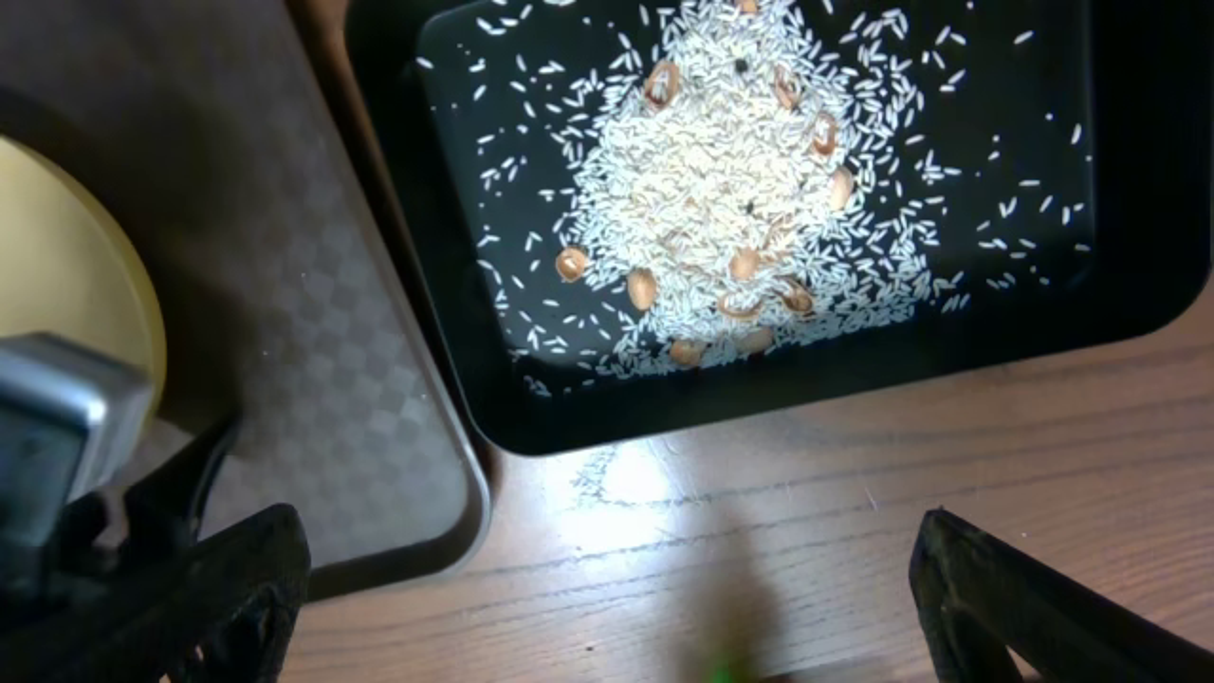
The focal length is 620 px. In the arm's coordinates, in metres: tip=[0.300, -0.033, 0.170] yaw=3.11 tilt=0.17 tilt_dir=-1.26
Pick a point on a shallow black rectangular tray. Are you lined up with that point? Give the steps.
Shallow black rectangular tray: pixel (1140, 48)
Where the gripper would land: (628, 310)
Error right in the picture ≈ 0.176 m
Error up in the picture ≈ 0.101 m
Picture right, in the arm's axes = (cos(yaw), sin(yaw)) = (cos(3.11), sin(3.11)) = (-1.000, 0.032)
Picture up, in the arm's axes = (-sin(yaw), cos(yaw)) = (-0.032, -1.000)
Move = error right × picture right + error up × picture up = 0.176 × (-1.000, 0.032) + 0.101 × (-0.032, -1.000) = (-0.179, -0.095) m
New position = tip + move = (0.300, -0.033) + (-0.179, -0.095) = (0.121, -0.128) m
Distance to move = √((-0.179)² + (-0.095)²) = 0.203 m
Lined up (within 0.02 m)? 0.203 ≥ 0.02, so no
